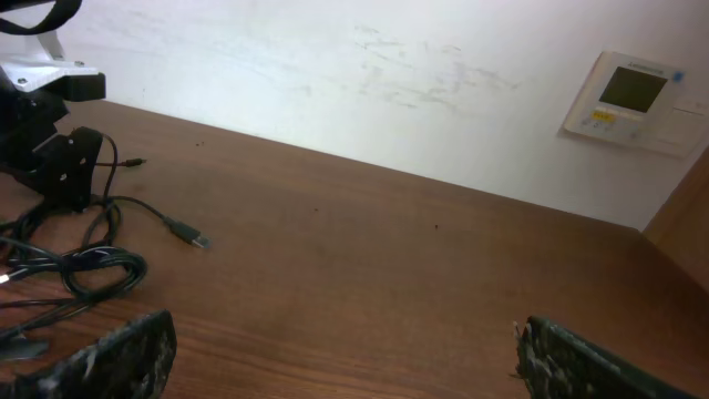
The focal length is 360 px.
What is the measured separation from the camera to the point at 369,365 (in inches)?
11.18

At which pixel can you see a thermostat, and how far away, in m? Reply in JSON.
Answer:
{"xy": [635, 99], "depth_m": 0.545}

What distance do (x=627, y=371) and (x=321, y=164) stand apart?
534 millimetres

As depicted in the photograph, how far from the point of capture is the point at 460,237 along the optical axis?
1.594 ft

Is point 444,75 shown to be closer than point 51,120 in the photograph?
No

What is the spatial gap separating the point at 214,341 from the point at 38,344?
0.111 metres

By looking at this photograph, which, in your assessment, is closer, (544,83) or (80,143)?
(80,143)

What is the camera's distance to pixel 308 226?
42.7cm

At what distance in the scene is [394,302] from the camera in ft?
1.151

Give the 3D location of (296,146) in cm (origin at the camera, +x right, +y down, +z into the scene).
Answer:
(-9.5, -8.9, 62.0)

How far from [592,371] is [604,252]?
599 millimetres

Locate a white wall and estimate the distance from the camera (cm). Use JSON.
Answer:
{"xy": [331, 77], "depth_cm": 56.5}

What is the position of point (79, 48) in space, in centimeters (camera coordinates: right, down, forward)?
(-43.0, -23.8, 56.2)

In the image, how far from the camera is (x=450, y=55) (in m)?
0.541

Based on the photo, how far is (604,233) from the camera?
0.617 meters

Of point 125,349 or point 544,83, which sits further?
point 544,83

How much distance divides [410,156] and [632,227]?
444 millimetres

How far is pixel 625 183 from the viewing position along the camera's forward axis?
624mm

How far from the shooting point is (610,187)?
2.068 ft
